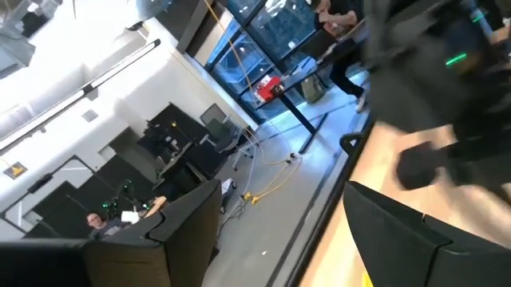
Input: If you want to line up with the green light @ (461, 56), is it a left or a right move? Answer in a sentence.
Output: Relative to my fingers, the green light @ (461, 56) is on my right.
Input: Using the camera on my hand, how far up or down is the green light @ (461, 56) from where I point? Answer in centimetres. No need to be exact. Answer in a sentence.
Output: From the hand camera's perspective, the green light @ (461, 56) is offset from the gripper centerline by 5 cm up.
Input: Tool tip moves 10 cm along its heading. Still short of the green light @ (461, 56) afterwards? Write 1 for yes and 0 for no.
Output: 0
